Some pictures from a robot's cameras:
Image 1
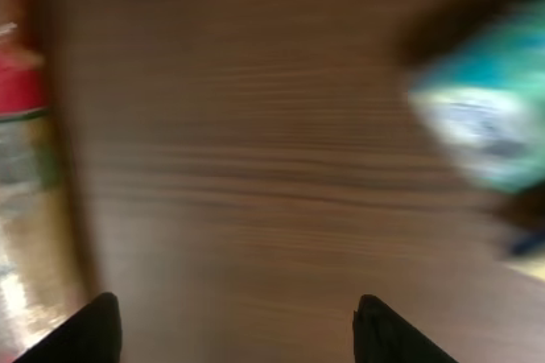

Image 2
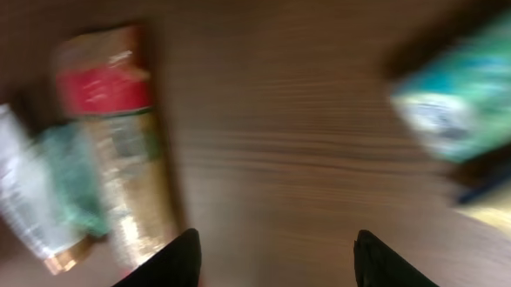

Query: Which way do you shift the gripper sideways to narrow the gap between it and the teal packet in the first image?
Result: Right.
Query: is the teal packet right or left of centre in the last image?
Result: Right.
